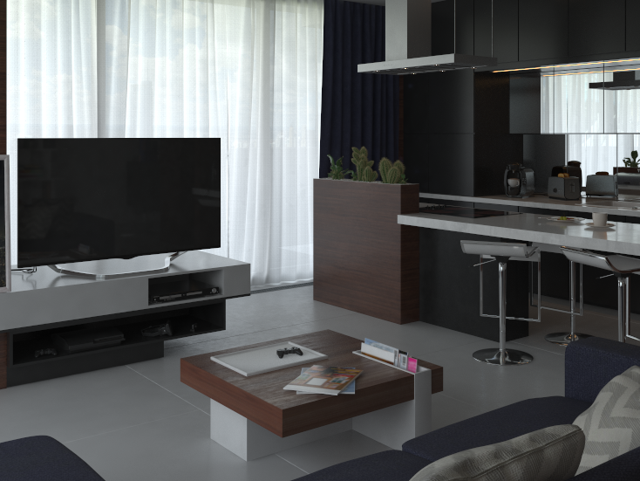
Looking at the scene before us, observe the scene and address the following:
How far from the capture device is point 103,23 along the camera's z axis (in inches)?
225

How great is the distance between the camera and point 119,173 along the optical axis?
179 inches

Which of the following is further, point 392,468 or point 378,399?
point 378,399

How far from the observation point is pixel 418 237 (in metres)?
5.44

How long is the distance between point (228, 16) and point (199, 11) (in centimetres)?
27

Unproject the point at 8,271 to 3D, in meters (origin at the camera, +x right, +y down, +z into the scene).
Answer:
(-1.59, 0.15, 4.07)

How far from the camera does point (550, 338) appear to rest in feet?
16.4

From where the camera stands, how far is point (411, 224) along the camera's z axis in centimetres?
520

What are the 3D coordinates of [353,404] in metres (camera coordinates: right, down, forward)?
(0.13, 0.61, 3.02)

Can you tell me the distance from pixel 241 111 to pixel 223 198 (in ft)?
2.48

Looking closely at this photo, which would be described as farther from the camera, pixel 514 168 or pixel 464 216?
pixel 514 168

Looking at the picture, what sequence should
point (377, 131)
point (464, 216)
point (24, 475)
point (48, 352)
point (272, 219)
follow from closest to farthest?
point (24, 475) < point (48, 352) < point (464, 216) < point (272, 219) < point (377, 131)

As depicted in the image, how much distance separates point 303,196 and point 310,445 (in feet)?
12.4

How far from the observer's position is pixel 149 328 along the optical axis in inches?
191

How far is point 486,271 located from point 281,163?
2448mm

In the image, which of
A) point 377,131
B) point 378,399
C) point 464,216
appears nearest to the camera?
point 378,399

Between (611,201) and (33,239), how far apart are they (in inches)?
174

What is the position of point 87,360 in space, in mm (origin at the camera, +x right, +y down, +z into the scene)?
(-1275, 645, 4427)

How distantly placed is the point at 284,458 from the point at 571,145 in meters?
4.48

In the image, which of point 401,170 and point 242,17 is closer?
point 401,170

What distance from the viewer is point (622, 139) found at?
247 inches

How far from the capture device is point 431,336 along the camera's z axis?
5.11m

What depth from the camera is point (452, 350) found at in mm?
4782
